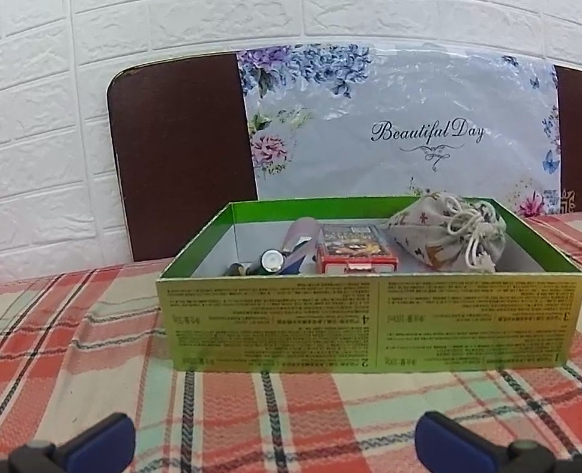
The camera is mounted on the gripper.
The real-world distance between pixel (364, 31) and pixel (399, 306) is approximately forty-three centimetres.
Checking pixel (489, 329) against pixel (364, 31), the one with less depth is pixel (489, 329).
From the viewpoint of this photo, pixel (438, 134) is fifty-seven centimetres away.
